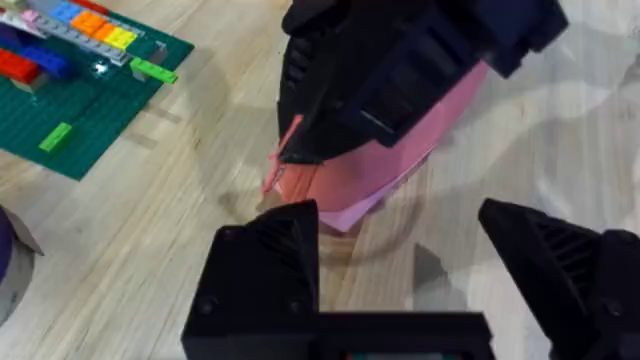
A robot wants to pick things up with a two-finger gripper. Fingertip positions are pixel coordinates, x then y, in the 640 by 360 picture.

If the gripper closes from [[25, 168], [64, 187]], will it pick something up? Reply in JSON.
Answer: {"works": false, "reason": "misses"}

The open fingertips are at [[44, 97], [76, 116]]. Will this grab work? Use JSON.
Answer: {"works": false, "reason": "misses"}

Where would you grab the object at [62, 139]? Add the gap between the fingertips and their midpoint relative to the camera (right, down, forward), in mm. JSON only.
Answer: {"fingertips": [[43, 135], [80, 152]], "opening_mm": 31, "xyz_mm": [-188, -29, 267]}

